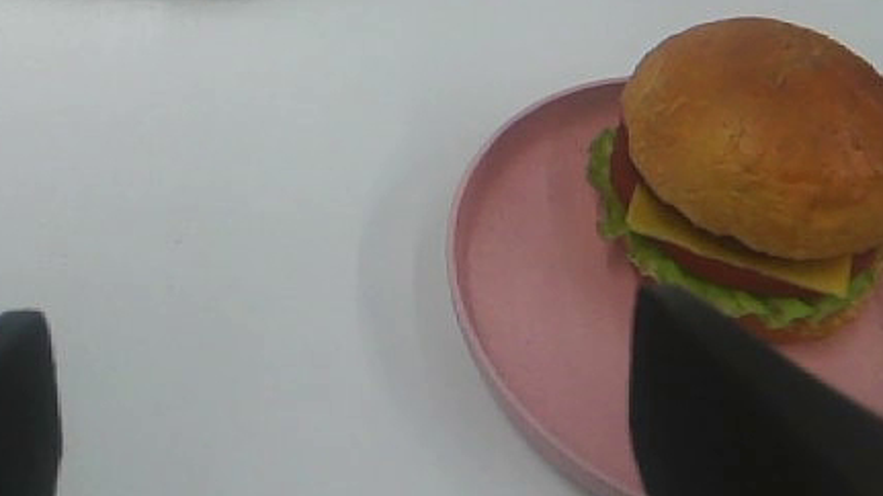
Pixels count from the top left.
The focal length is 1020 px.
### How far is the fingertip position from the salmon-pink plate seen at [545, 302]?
around 0.309 metres

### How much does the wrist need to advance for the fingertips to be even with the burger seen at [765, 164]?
around 0.226 metres

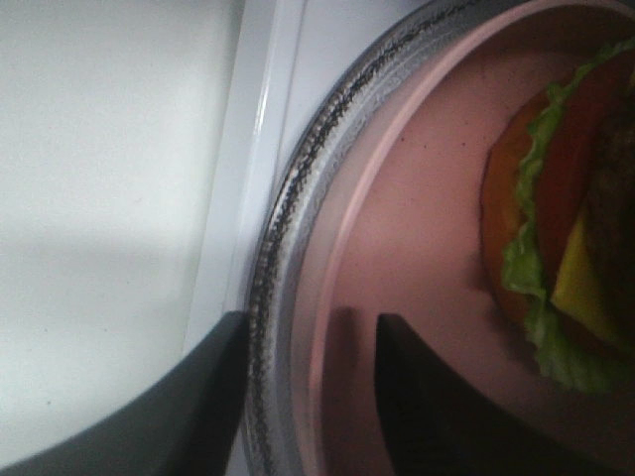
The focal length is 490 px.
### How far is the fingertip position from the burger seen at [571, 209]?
around 0.081 metres

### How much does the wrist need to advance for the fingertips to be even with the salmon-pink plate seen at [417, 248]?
around 0.057 metres

